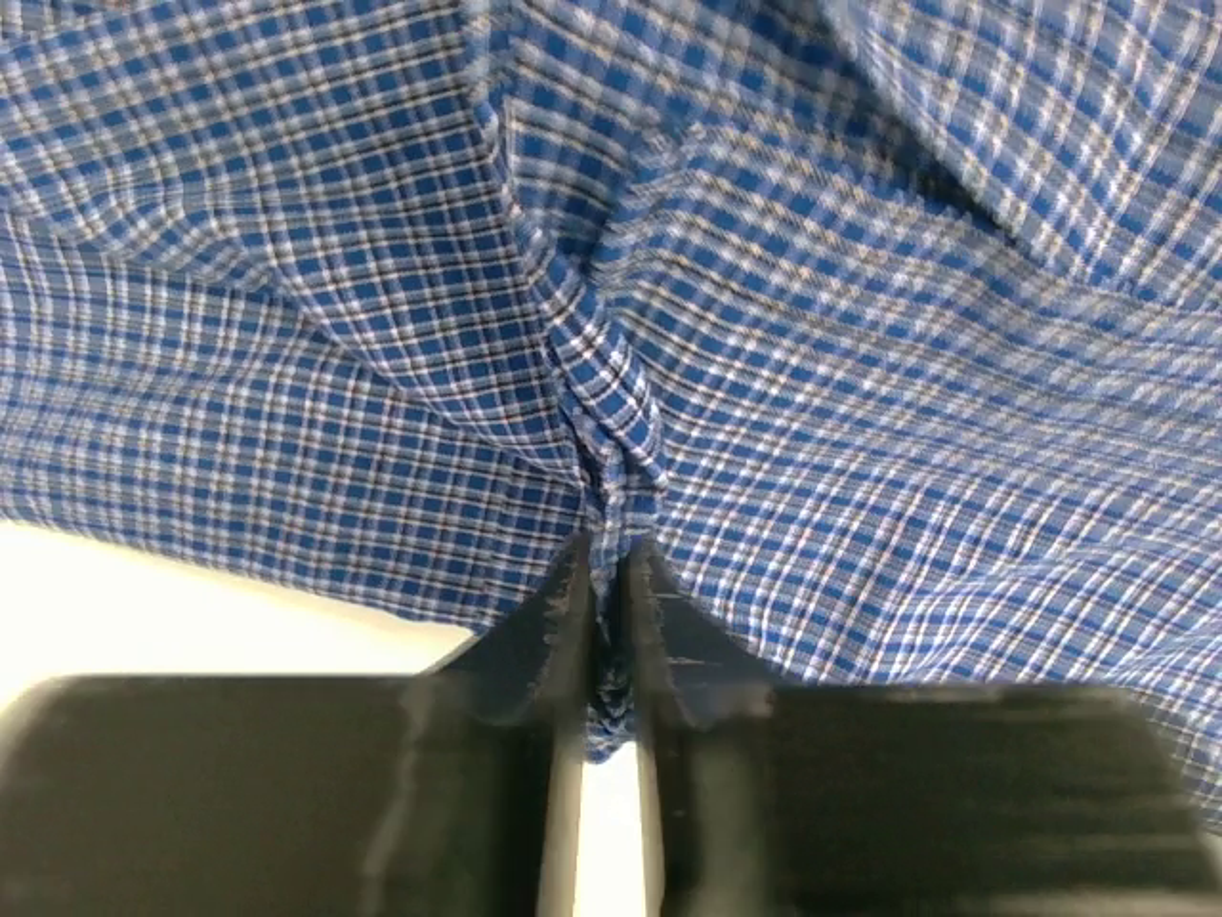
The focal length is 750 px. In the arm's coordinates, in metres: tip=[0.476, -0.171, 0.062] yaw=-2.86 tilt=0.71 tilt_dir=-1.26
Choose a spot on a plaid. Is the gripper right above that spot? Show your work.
Plaid: at (392, 295)
Spot straight below the gripper: (614, 512)
Gap right in the image ≈ -0.052 m
Gap up in the image ≈ 0.054 m
Image right, in the arm's axes = (cos(yaw), sin(yaw)) = (cos(-2.86), sin(-2.86)) = (-0.961, -0.278)
Image up, in the arm's axes = (-sin(yaw), cos(yaw)) = (0.278, -0.961)
Move = gap right × image right + gap up × image up = -0.052 × (-0.961, -0.278) + 0.054 × (0.278, -0.961) = (0.065, -0.037) m
New position = tip + move = (0.476, -0.171) + (0.065, -0.037) = (0.541, -0.208) m
Length of the move = √(0.065² + (-0.037)²) = 0.075 m
Lined up (within 0.02 m)? 0.075 ≥ 0.02, so no
